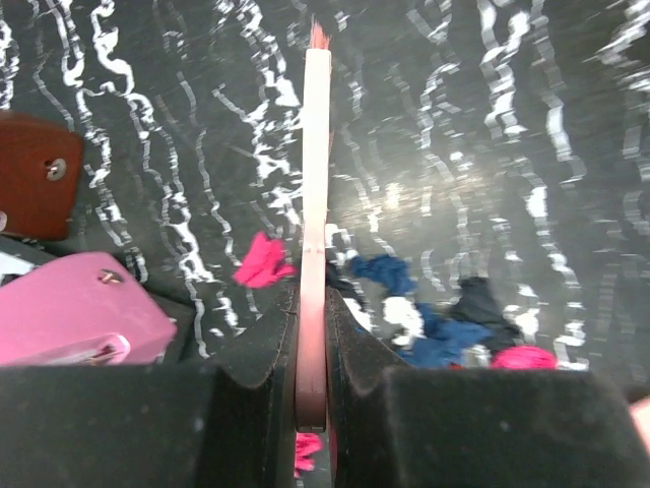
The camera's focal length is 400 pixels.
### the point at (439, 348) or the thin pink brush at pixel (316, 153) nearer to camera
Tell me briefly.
The thin pink brush at pixel (316, 153).

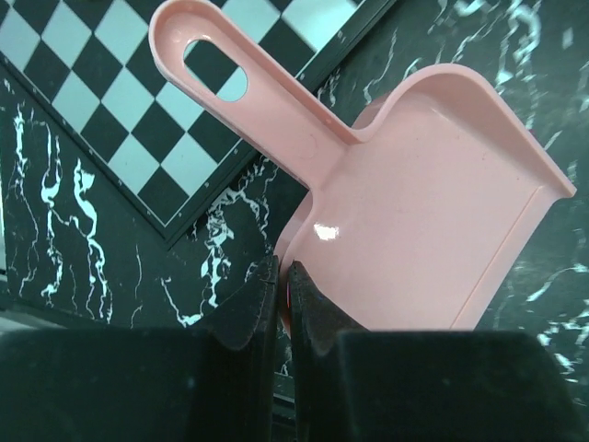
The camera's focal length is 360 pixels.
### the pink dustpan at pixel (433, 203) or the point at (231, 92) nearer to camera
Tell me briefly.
The pink dustpan at pixel (433, 203).

